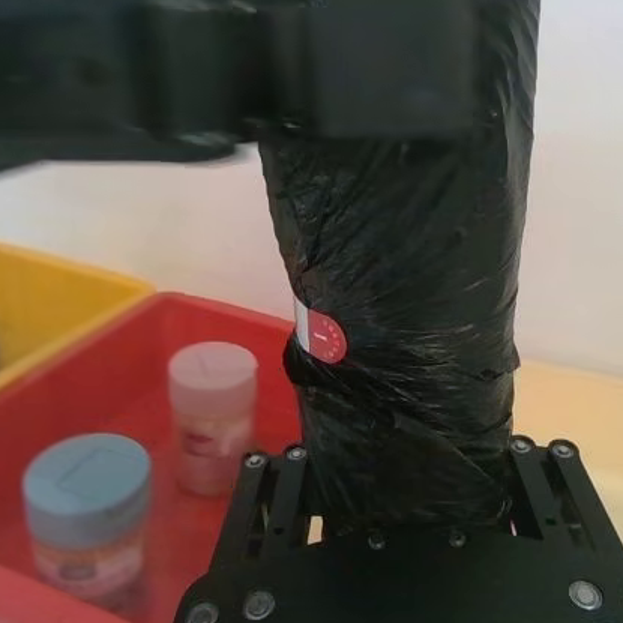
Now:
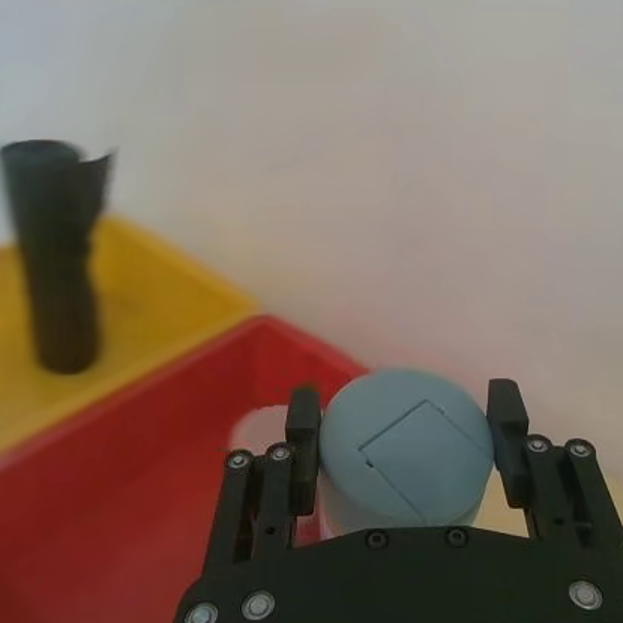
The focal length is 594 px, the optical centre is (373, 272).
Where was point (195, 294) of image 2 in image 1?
[84, 295]
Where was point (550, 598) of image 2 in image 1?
on the gripper
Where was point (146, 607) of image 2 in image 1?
hidden
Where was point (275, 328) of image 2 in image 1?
[173, 300]
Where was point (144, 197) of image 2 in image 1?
[0, 229]
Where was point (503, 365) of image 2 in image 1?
hidden
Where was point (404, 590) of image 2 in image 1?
on the gripper
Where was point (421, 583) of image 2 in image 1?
on the gripper
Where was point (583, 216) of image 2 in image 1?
hidden
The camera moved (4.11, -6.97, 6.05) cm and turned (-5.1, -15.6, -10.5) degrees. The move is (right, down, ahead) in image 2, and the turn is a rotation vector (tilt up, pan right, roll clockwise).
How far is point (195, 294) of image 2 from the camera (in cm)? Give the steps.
In image 1: (84, 295)
Lens distortion: small
With the camera's turn undone = (84, 295) rotated by (5.1, 15.6, 10.5) degrees = (268, 208)
Shift in y = 208 - 294 = -86 px
Pixels from centre = 208 - 272 = -64 px
Depth = (focal length * move down - pixels from centre * move ahead) / shift = (594 * (-6.97) - (-64) * 6.05) / (-86) = (-4140.18 - (-387.2)) / (-86) = -3752.98 / (-86) = 43.6 cm
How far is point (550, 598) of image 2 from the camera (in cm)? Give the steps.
In image 1: it moves with the camera, so can't triangulate
Depth by eye ~ 9.9 cm
